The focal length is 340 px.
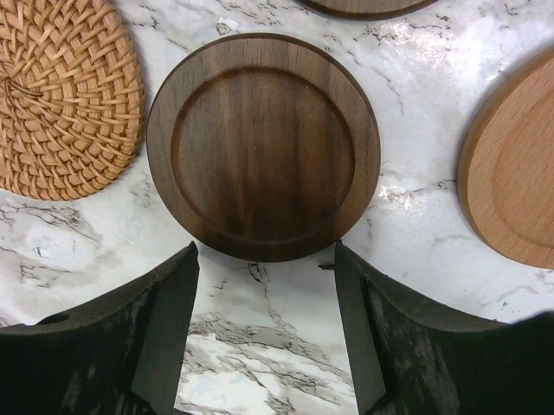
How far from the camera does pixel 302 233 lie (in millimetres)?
142

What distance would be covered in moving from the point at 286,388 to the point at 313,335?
0.05 meters

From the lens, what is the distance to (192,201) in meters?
0.14

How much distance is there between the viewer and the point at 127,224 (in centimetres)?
15.5

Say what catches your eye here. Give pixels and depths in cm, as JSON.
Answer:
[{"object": "woven coaster", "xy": [65, 95], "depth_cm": 12.5}, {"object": "dark wooden coaster", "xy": [262, 147], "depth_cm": 12.7}, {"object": "tan coaster", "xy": [515, 181], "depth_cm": 12.3}]

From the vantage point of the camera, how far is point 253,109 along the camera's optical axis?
12.1 centimetres

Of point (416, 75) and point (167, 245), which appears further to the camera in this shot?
point (167, 245)

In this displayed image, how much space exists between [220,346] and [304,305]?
5.5 cm

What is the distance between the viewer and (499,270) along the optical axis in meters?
0.15

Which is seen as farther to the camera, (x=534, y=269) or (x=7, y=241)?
(x=7, y=241)

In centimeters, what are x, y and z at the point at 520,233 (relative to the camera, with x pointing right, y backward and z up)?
(9.5, -13.2, -1.0)

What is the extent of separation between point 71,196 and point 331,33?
0.12m

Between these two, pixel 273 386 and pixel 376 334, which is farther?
pixel 273 386

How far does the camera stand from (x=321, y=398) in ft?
0.64

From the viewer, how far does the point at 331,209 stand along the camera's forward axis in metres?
0.14

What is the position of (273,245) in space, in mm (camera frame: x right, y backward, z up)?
(-3, -144, -16)

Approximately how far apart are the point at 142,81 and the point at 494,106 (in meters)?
0.12

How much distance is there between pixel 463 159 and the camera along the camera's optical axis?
124 mm
